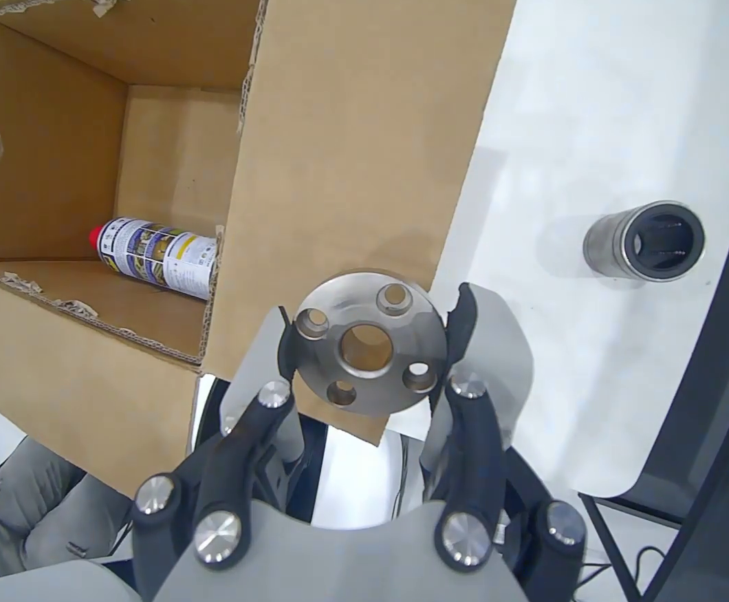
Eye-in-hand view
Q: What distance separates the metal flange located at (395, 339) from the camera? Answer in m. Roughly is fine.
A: 0.11
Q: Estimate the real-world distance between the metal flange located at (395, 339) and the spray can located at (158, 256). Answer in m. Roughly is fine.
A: 0.30
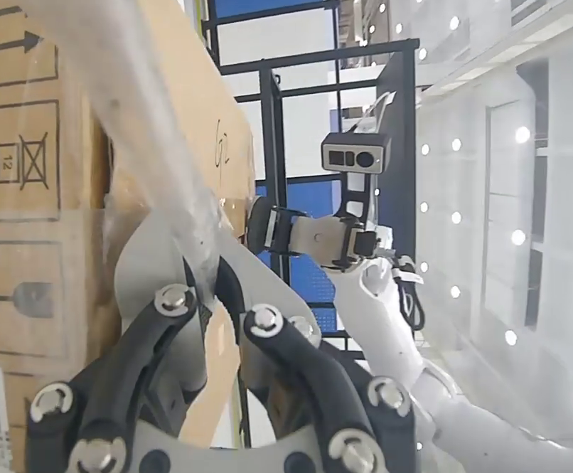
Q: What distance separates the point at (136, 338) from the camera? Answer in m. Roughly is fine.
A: 0.08
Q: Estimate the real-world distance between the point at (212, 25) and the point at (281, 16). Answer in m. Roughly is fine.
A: 0.61
